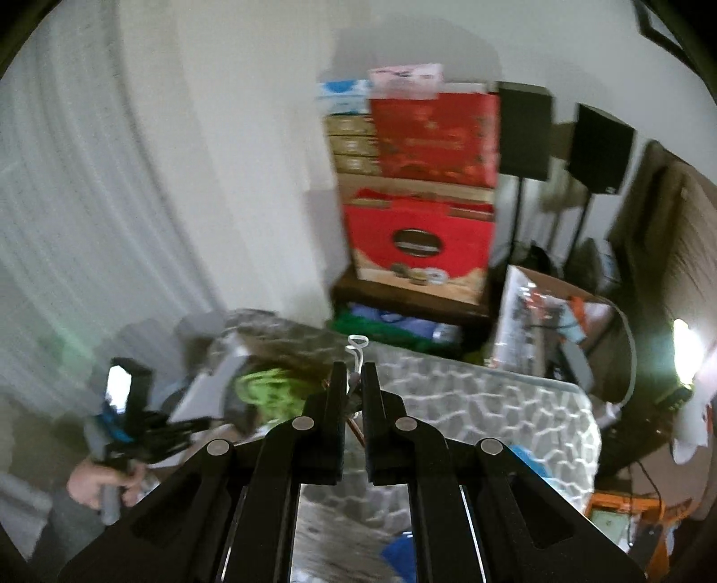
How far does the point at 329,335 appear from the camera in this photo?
414mm

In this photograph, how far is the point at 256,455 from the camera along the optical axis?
68mm

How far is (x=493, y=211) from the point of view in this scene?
50.0 centimetres

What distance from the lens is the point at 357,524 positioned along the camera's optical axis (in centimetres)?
22.4

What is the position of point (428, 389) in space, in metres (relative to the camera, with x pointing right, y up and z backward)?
(0.097, -0.118, -0.330)

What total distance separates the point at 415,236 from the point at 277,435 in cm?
54.9

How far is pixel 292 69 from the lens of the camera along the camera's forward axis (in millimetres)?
413

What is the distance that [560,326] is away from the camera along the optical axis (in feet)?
1.668

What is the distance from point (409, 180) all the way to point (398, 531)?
63.9cm

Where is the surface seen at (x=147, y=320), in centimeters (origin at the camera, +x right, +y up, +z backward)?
(-40.3, -4.6, -43.2)

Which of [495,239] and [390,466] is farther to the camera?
[495,239]

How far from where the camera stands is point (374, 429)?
0.079 metres

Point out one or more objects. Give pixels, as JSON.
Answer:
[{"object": "green cord", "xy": [264, 386]}]

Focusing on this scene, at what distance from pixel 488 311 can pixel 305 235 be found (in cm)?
46.7

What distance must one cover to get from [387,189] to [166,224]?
1.546 ft

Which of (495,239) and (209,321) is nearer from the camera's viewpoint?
(209,321)

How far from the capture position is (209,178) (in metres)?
0.358

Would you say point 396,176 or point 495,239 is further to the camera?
point 495,239
